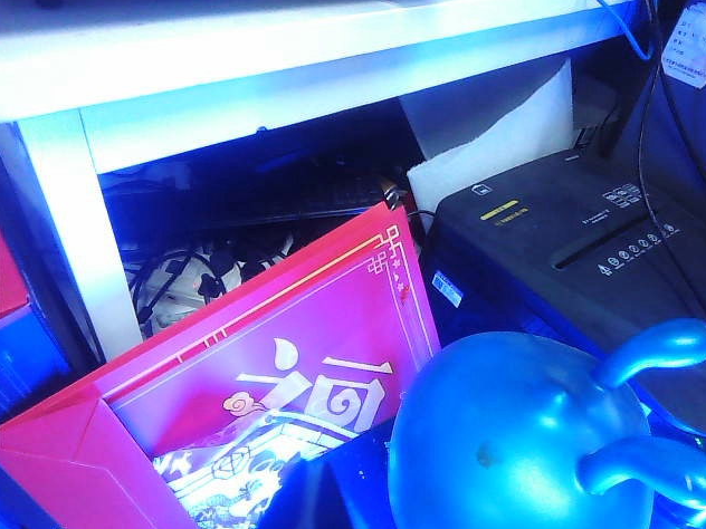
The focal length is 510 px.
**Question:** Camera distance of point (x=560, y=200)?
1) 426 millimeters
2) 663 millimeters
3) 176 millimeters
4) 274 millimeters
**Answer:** 2) 663 millimeters

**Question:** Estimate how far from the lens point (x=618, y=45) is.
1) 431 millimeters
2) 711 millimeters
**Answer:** 2) 711 millimeters

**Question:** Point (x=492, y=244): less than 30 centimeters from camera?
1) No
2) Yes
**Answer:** 1) No

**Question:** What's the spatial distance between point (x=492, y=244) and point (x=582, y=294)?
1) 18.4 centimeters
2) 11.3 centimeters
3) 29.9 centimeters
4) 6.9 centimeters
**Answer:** 2) 11.3 centimeters

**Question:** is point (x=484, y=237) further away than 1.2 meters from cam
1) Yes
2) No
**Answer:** 2) No

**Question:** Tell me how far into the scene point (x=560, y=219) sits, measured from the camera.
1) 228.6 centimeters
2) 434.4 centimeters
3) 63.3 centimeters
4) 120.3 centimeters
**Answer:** 3) 63.3 centimeters

